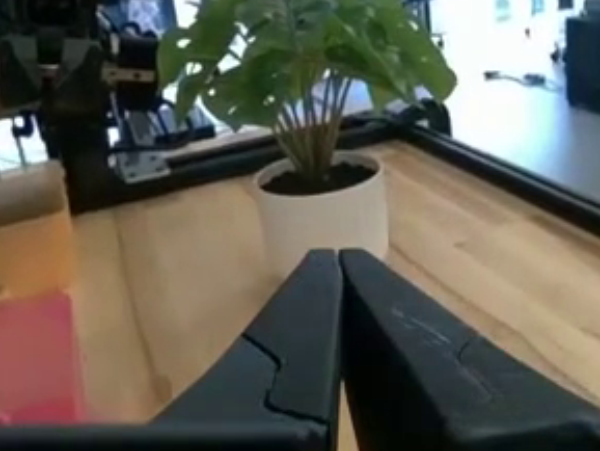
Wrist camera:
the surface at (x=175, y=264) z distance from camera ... 59 centimeters.
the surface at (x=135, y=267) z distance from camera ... 59 centimeters.
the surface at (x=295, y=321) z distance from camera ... 8 centimeters.
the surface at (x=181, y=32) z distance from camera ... 46 centimeters.
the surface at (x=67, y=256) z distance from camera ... 57 centimeters.
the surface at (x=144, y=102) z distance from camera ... 58 centimeters.
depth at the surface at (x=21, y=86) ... 51 centimeters.
